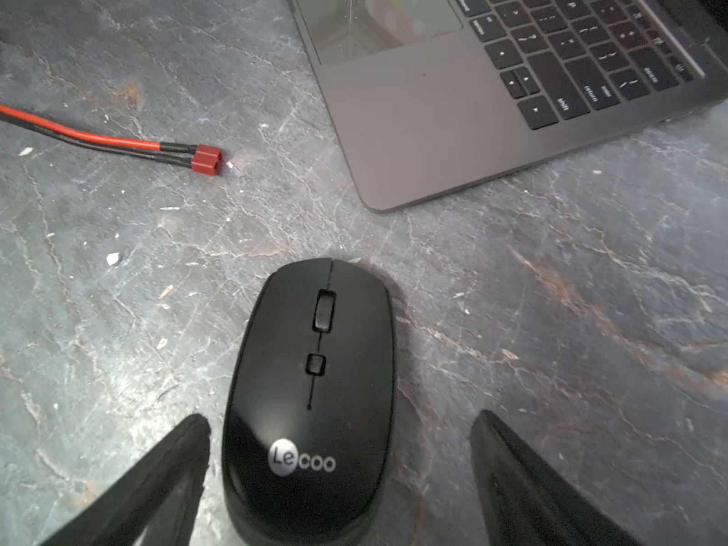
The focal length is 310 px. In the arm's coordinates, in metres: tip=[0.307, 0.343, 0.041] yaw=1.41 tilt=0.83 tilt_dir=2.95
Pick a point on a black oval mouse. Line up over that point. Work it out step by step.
Black oval mouse: at (310, 378)
Spot straight below the gripper: (340, 437)
Offset right in the image ≈ -0.011 m
Offset up in the image ≈ 0.016 m
Image right, in the arm's axes = (cos(yaw), sin(yaw)) = (cos(1.41), sin(1.41)) = (0.160, 0.987)
Image up, in the arm's axes = (-sin(yaw), cos(yaw)) = (-0.987, 0.160)
Move = offset right * image right + offset up * image up = -0.011 * (0.160, 0.987) + 0.016 * (-0.987, 0.160) = (-0.018, -0.008) m
New position = tip + move = (0.307, 0.343) + (-0.018, -0.008) = (0.289, 0.335) m
Distance to move = sqrt((-0.018)^2 + (-0.008)^2) = 0.01970 m
Lined up before the move (within 0.02 m)? 0.01970 < 0.02, so yes
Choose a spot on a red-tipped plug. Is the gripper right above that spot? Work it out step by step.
Red-tipped plug: at (206, 160)
Spot straight below the gripper: (340, 437)
Offset right in the image ≈ -0.067 m
Offset up in the image ≈ 0.112 m
Image right, in the arm's axes = (cos(yaw), sin(yaw)) = (cos(1.41), sin(1.41)) = (0.160, 0.987)
Image up, in the arm's axes = (-sin(yaw), cos(yaw)) = (-0.987, 0.160)
Move = offset right * image right + offset up * image up = -0.067 * (0.160, 0.987) + 0.112 * (-0.987, 0.160) = (-0.121, -0.048) m
New position = tip + move = (0.307, 0.343) + (-0.121, -0.048) = (0.186, 0.295) m
Distance to move = sqrt((-0.121)^2 + (-0.048)^2) = 0.130 m
Lined up (within 0.02 m)? 0.130 >= 0.02, so no
